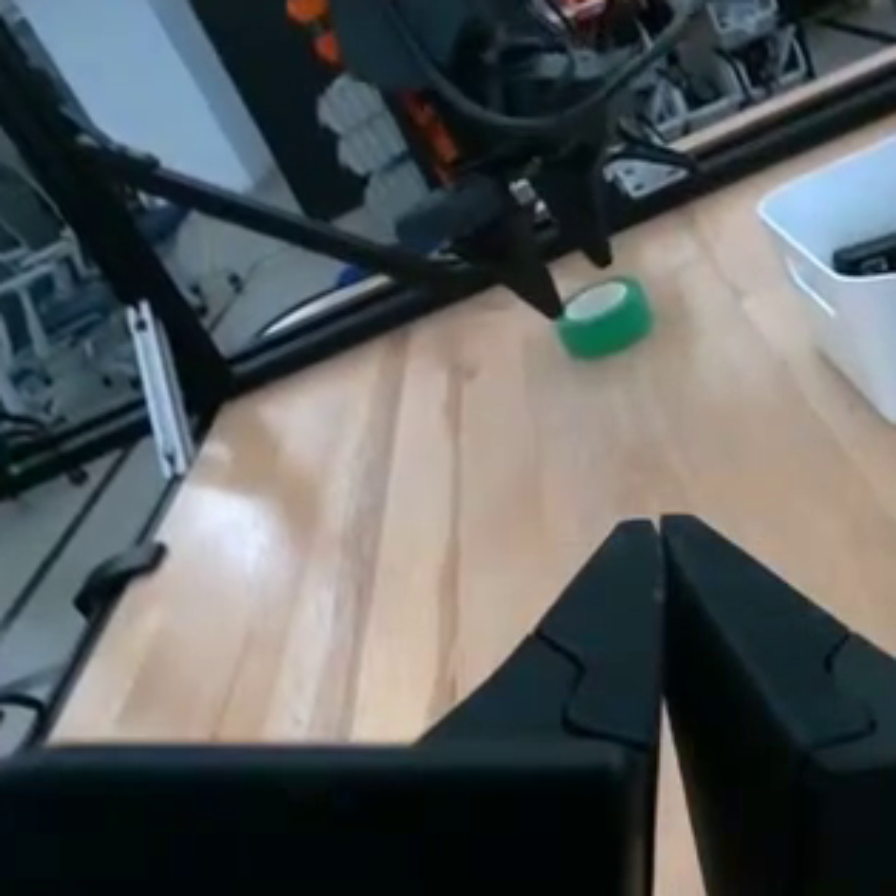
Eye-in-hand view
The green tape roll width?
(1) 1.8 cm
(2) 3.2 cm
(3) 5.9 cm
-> 3
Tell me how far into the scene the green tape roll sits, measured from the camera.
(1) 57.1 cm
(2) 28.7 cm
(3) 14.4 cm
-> 1
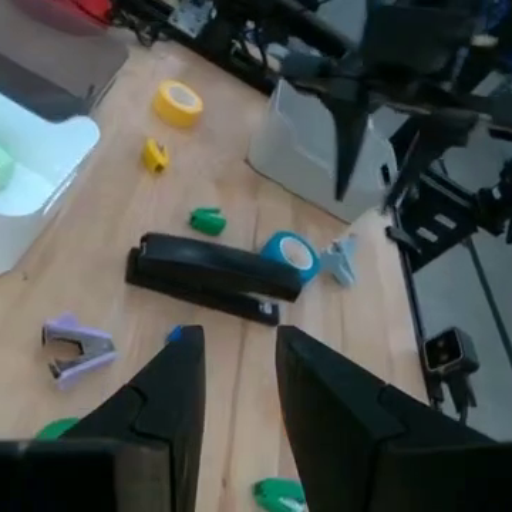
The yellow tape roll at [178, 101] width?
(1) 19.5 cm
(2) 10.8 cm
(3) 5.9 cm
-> 3
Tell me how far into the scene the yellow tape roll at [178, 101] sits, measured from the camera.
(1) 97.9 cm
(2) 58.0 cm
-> 2
